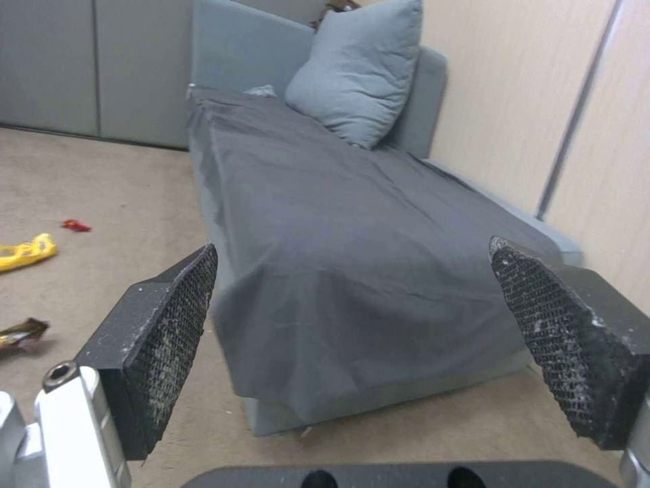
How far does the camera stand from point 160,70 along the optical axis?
1.490 metres

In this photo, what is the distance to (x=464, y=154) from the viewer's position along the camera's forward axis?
1107 millimetres

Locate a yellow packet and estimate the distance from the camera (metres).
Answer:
[24, 251], 0.733 metres

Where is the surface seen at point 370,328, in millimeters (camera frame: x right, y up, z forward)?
(65, -97, 494)

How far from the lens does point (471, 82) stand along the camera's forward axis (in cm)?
107.6

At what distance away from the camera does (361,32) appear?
1162mm

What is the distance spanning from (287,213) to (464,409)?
523 millimetres

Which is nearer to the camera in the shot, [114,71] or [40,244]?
[40,244]

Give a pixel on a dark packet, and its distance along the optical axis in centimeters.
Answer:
[20,334], 56.8 centimeters

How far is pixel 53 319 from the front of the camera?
0.646m

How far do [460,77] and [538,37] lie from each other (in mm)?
270

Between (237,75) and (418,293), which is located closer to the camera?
(418,293)

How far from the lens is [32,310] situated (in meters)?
0.647

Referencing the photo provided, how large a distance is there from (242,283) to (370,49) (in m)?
0.926

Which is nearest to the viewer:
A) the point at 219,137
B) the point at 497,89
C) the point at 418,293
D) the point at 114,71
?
the point at 418,293

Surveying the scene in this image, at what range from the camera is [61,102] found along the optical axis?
140.0cm

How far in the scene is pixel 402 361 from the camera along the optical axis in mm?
558

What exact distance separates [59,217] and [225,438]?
75.9cm

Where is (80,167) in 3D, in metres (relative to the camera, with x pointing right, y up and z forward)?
(-0.923, 0.209, 1.215)
